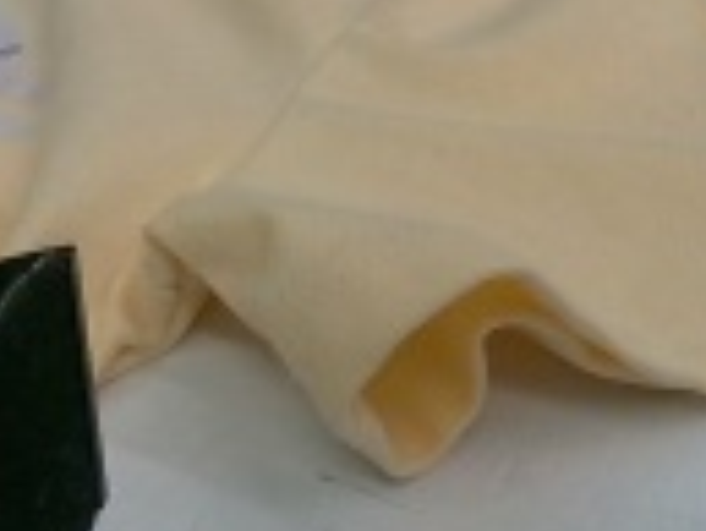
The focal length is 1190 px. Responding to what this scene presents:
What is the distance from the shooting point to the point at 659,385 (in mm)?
172

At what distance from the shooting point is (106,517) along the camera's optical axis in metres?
0.165

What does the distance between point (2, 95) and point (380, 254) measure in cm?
12.5

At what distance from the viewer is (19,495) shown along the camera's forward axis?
9.3 cm

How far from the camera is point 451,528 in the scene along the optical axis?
15.9cm

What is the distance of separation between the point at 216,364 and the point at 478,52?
9.5 cm

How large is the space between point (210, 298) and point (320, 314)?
0.044 meters

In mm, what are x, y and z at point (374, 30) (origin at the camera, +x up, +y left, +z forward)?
(48, -5, 255)

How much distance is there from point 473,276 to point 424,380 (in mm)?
18

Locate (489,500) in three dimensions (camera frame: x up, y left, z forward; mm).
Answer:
(-33, -19, 162)

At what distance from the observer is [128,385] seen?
0.187m

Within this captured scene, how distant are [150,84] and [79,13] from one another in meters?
0.046

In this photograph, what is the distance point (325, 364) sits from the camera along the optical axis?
15.9cm

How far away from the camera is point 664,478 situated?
0.163m

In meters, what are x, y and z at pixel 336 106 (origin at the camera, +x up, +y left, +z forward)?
(0.030, 0.003, 0.232)

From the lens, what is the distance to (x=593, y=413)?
174 millimetres

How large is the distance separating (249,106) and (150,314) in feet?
0.190

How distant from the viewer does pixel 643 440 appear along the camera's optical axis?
0.555 ft
